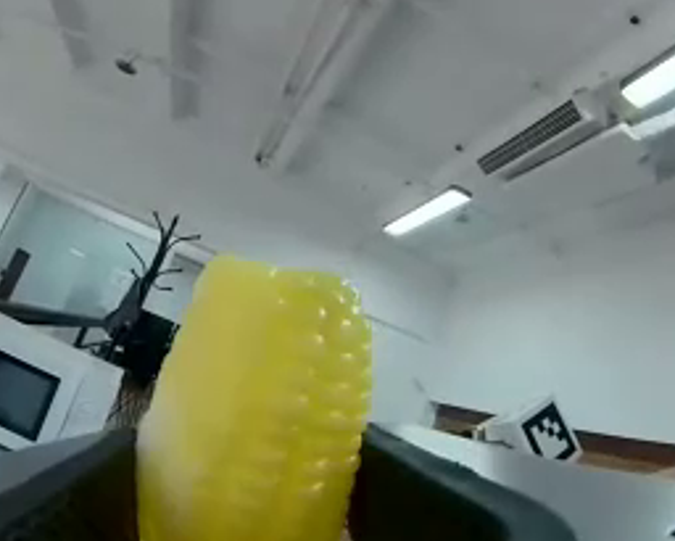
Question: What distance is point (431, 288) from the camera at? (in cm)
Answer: 537.9 centimetres.

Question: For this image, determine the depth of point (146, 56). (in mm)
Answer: 2726 millimetres.

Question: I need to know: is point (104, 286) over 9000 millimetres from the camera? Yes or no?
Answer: No.

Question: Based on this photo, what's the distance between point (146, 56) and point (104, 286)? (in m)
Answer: 3.494 metres.

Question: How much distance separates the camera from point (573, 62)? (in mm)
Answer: 2332 millimetres.

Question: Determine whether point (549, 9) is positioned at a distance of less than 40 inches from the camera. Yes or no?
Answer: No.

